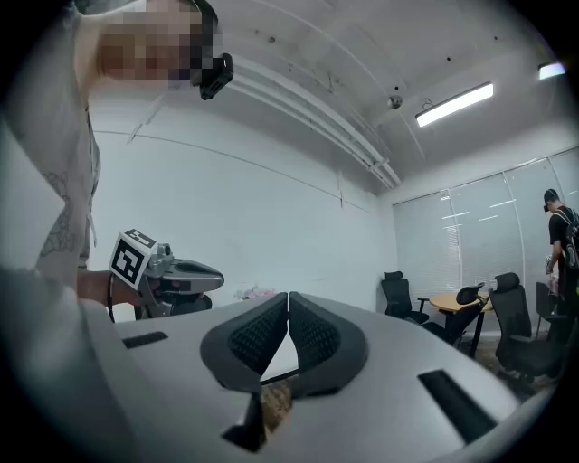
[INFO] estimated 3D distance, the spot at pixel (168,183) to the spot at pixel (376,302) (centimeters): 331.3
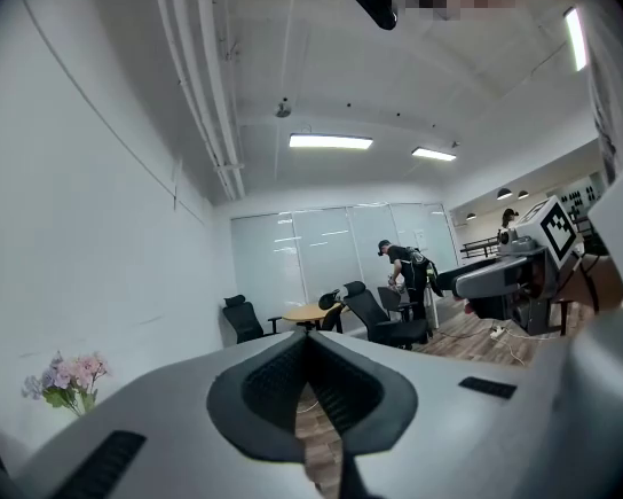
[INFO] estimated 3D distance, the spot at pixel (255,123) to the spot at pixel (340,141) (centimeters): 133.4
